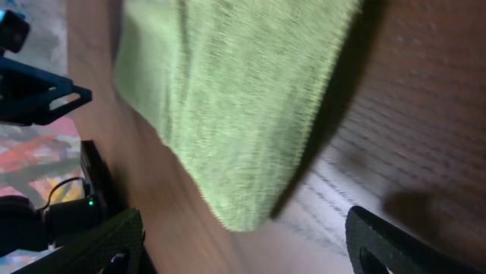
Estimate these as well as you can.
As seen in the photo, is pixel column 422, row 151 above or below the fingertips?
above
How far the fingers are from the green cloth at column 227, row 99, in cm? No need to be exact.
about 9 cm
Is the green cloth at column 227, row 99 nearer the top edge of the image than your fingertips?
yes
